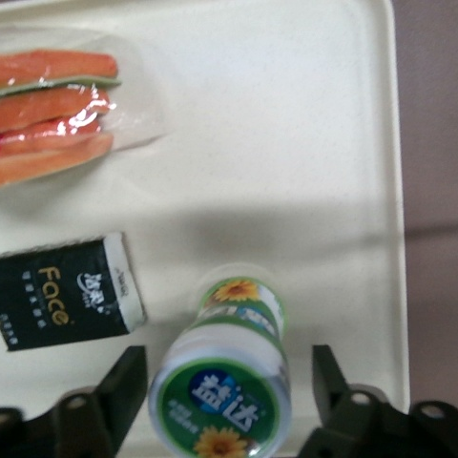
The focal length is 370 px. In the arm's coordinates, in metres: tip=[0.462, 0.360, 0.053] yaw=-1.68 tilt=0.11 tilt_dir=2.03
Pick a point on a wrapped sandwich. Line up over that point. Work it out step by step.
Wrapped sandwich: at (27, 114)
Going straight down, the gripper lands at: (232, 355)
Error right in the picture ≈ -0.082 m
Error up in the picture ≈ 0.102 m
Picture right, in the arm's axes = (cos(yaw), sin(yaw)) = (cos(-1.68), sin(-1.68)) = (-0.109, -0.994)
Picture up, in the arm's axes = (-sin(yaw), cos(yaw)) = (0.994, -0.109)
Move = error right · picture right + error up · picture up = -0.082 · (-0.109, -0.994) + 0.102 · (0.994, -0.109) = (0.110, 0.070) m
New position = tip + move = (0.462, 0.360) + (0.110, 0.070) = (0.572, 0.430) m
Length of the move = √(0.110² + 0.070²) = 0.130 m
Lined up before moving (within 0.02 m)? 0.130 ≥ 0.02, so no
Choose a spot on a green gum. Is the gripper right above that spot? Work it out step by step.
Green gum: at (223, 383)
Going straight down, the gripper lands at: (232, 355)
Error right in the picture ≈ 0.001 m
Error up in the picture ≈ 0.003 m
Picture right, in the arm's axes = (cos(yaw), sin(yaw)) = (cos(-1.68), sin(-1.68)) = (-0.109, -0.994)
Picture up, in the arm's axes = (-sin(yaw), cos(yaw)) = (0.994, -0.109)
Move = error right · picture right + error up · picture up = 0.001 · (-0.109, -0.994) + 0.003 · (0.994, -0.109) = (0.003, -0.001) m
New position = tip + move = (0.462, 0.360) + (0.003, -0.001) = (0.465, 0.359) m
Length of the move = √(0.003² + (-0.001)²) = 0.003 m
Lined up (within 0.02 m)? 0.003 < 0.02, so yes
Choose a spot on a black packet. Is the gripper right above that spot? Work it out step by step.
Black packet: at (61, 291)
Going straight down, the gripper lands at: (232, 355)
Error right in the picture ≈ -0.092 m
Error up in the picture ≈ 0.017 m
Picture right, in the arm's axes = (cos(yaw), sin(yaw)) = (cos(-1.68), sin(-1.68)) = (-0.109, -0.994)
Picture up, in the arm's axes = (-sin(yaw), cos(yaw)) = (0.994, -0.109)
Move = error right · picture right + error up · picture up = -0.092 · (-0.109, -0.994) + 0.017 · (0.994, -0.109) = (0.027, 0.090) m
New position = tip + move = (0.462, 0.360) + (0.027, 0.090) = (0.489, 0.450) m
Length of the move = √(0.027² + 0.090²) = 0.094 m
Lined up (within 0.02 m)? 0.094 ≥ 0.02, so no
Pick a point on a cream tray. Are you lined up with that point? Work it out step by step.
Cream tray: at (280, 143)
Going straight down, the gripper lands at: (232, 355)
Error right in the picture ≈ 0.019 m
Error up in the picture ≈ 0.089 m
Picture right, in the arm's axes = (cos(yaw), sin(yaw)) = (cos(-1.68), sin(-1.68)) = (-0.109, -0.994)
Picture up, in the arm's axes = (-sin(yaw), cos(yaw)) = (0.994, -0.109)
Move = error right · picture right + error up · picture up = 0.019 · (-0.109, -0.994) + 0.089 · (0.994, -0.109) = (0.086, -0.029) m
New position = tip + move = (0.462, 0.360) + (0.086, -0.029) = (0.548, 0.331) m
Length of the move = √(0.086² + (-0.029)²) = 0.091 m
Lined up (within 0.02 m)? 0.091 ≥ 0.02, so no
